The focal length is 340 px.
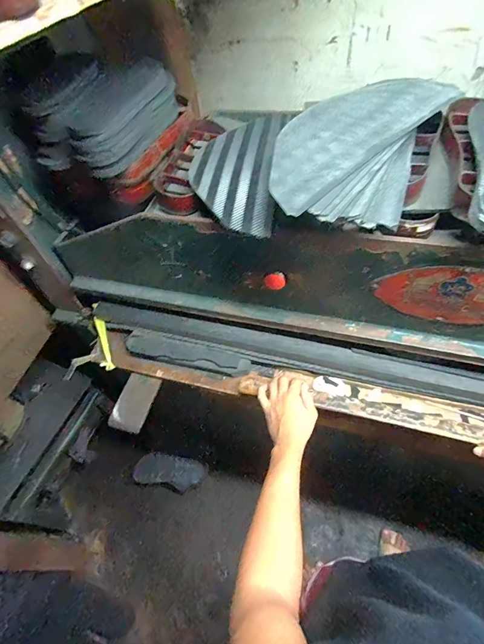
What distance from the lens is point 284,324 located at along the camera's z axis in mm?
696

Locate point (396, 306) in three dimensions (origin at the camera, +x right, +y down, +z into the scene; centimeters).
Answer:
(27.2, -2.7, 60.4)

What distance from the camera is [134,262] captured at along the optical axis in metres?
0.742

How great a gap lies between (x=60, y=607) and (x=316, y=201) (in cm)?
154.6

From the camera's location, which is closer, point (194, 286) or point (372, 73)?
point (194, 286)

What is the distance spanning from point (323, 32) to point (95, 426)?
1.819 meters

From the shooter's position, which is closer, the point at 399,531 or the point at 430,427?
the point at 430,427

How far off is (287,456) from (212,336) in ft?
1.025

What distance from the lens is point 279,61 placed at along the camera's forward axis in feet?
4.627

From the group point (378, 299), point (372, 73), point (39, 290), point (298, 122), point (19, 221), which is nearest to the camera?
point (298, 122)

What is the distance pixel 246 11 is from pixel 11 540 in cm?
205.4

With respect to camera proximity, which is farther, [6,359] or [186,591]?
[186,591]

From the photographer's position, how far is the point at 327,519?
130.6 centimetres

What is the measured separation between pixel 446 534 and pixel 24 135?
5.575ft

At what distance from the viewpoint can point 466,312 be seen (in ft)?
1.848

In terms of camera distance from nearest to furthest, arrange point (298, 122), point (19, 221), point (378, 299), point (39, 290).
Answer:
point (298, 122), point (378, 299), point (19, 221), point (39, 290)

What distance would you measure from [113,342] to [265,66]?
134.0 centimetres

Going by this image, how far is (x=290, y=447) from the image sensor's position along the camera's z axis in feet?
1.926

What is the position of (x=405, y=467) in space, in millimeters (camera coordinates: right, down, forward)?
(627, 558, 1315)

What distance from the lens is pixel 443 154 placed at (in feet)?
1.781

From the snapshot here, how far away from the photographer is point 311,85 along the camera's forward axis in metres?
1.452

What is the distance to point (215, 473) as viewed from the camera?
1.475 meters

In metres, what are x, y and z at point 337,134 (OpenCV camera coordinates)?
(0.139, -0.273, 0.499)
